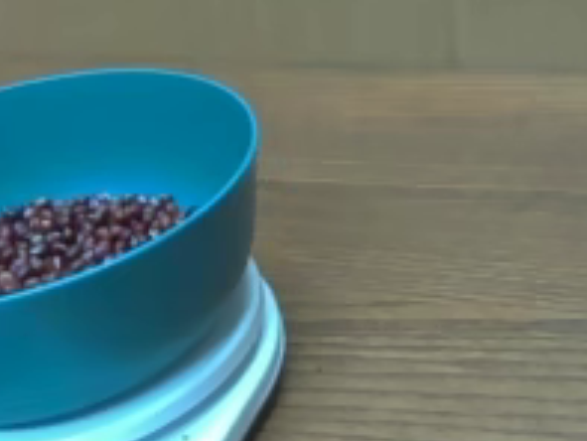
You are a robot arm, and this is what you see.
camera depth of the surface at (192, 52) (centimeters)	71.2
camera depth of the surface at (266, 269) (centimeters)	46.7
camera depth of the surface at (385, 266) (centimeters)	45.4
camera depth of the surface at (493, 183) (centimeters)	50.3
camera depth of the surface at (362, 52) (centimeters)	65.9
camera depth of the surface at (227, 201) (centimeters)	32.4
